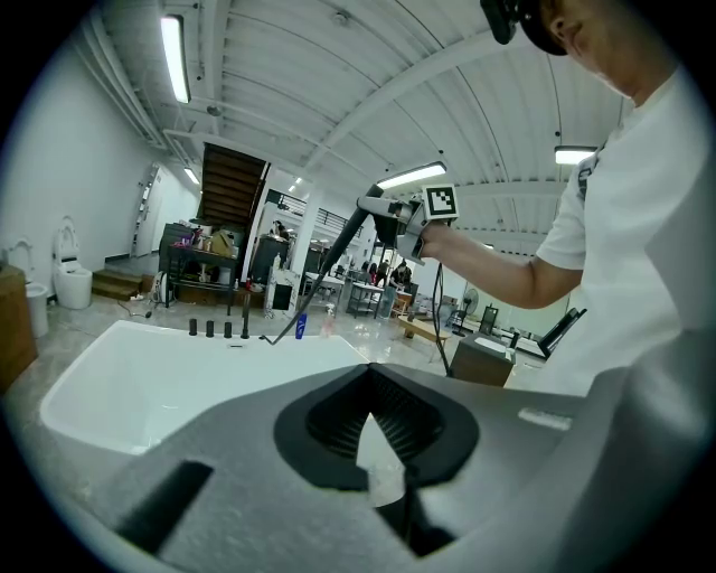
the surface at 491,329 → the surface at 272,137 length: 7.06 metres
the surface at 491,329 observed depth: 4.39 metres
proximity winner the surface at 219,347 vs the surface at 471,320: the surface at 219,347
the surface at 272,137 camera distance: 2.06 metres
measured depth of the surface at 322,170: 2.99 metres
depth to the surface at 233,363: 0.66 metres
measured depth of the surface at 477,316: 4.94 metres
